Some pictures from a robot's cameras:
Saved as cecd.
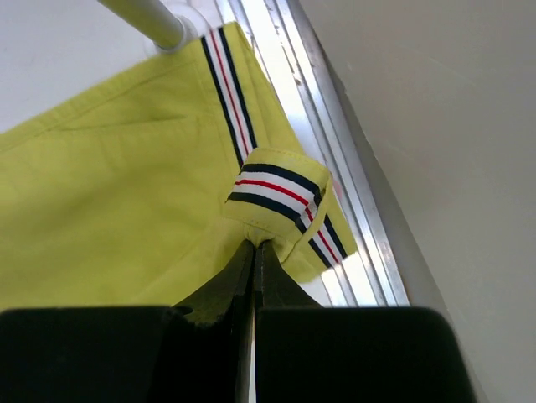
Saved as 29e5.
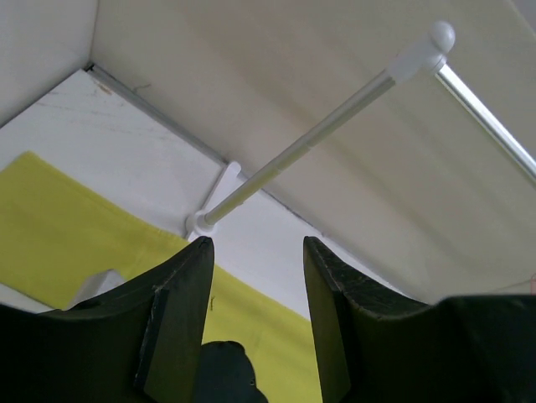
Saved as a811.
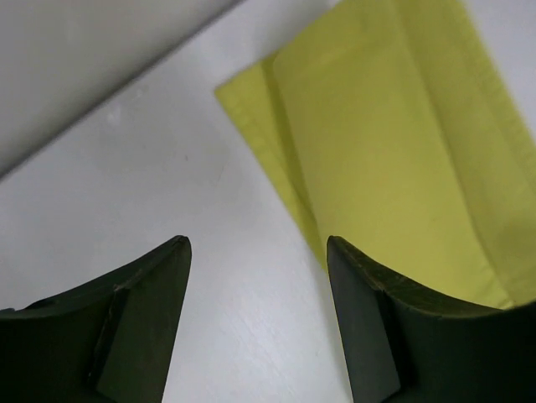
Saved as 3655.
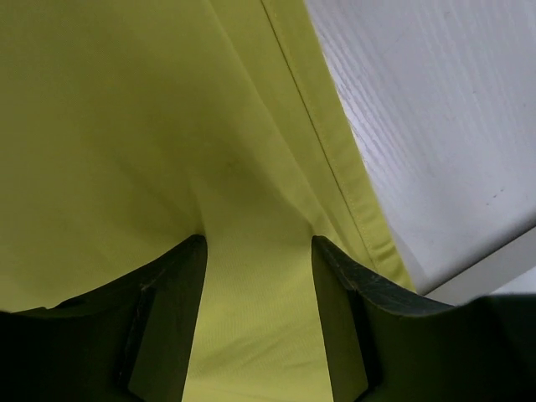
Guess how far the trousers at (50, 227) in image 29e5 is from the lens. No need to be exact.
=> ~20 in.
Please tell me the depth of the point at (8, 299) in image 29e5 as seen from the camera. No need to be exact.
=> ~17 in.
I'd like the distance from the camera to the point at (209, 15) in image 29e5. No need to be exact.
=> ~22 in.
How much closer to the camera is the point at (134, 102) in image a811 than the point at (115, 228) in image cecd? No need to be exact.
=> 2 in.
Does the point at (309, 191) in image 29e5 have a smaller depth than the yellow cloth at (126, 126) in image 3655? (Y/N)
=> N.
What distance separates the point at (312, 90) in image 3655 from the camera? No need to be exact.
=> ~5 in.
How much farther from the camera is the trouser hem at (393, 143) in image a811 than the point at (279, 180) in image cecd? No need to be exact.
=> 4 in.
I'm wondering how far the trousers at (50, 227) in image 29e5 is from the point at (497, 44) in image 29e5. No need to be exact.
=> ~28 in.
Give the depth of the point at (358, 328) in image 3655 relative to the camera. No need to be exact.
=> ~3 in.
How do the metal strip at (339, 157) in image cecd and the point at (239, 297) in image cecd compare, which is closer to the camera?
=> The point at (239, 297) in image cecd.
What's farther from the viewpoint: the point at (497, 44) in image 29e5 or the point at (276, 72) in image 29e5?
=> The point at (276, 72) in image 29e5.
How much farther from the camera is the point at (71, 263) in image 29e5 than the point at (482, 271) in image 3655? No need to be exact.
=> 12 in.
